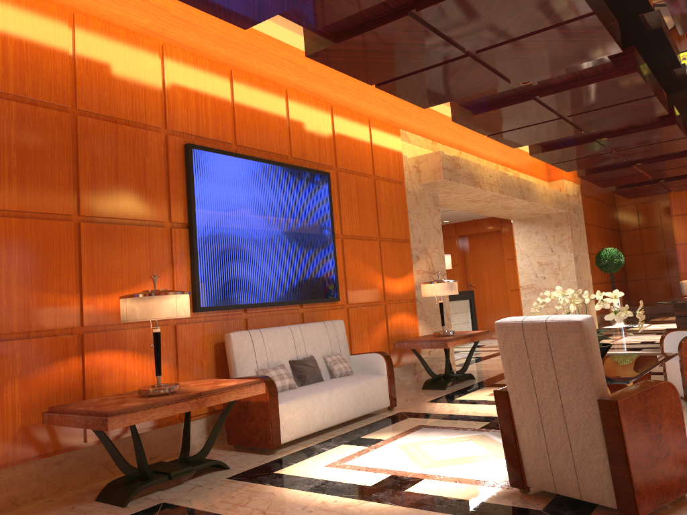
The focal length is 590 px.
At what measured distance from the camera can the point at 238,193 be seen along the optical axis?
554 cm

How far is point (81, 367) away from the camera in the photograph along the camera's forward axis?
4.18m

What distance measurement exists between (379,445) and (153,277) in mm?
2122

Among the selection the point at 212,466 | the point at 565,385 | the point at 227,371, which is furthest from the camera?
the point at 227,371

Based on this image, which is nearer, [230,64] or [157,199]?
[157,199]

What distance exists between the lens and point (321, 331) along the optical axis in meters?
5.89

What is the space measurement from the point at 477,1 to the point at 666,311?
1697cm

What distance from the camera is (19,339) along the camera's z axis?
3871 millimetres

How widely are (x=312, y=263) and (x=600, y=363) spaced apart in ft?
12.4

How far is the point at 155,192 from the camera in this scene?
15.9 feet

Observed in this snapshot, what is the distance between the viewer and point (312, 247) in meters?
6.31

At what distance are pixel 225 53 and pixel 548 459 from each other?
14.9ft

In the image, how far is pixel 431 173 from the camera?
8.60m

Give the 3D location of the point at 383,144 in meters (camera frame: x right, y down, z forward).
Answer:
(0.53, -1.18, 7.88)

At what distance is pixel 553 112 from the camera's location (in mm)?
7559

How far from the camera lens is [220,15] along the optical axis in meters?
4.38

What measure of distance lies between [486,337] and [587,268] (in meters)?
7.65

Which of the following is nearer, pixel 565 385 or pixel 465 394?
pixel 565 385

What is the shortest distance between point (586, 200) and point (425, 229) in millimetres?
9417

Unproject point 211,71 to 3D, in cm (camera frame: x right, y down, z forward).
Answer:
(-123, -151, 554)

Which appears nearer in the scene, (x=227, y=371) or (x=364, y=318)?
(x=227, y=371)

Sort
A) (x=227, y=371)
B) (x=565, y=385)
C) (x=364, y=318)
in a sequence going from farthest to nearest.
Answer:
(x=364, y=318) → (x=227, y=371) → (x=565, y=385)

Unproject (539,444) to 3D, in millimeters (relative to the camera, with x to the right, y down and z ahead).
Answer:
(1018, 1093, 3085)
